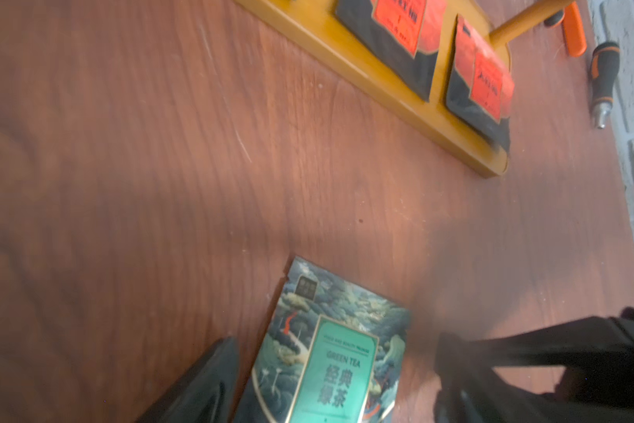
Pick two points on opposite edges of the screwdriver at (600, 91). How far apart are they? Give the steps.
Real size: about 14.2 cm
Edge pixels: (596, 127), (608, 41)
Size in the image = sqrt((608 - 596)^2 + (127 - 41)^2) = 87 px
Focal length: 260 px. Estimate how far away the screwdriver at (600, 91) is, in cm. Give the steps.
Depth = focal length * real size / size in the image = 260 * 14.2 / 87 = 42.4 cm
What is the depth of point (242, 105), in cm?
11.8
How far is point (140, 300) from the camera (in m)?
0.09
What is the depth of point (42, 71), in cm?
8.5
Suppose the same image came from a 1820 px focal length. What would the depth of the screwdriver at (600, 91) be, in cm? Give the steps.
Depth = focal length * real size / size in the image = 1820 * 14.2 / 87 = 297.1 cm
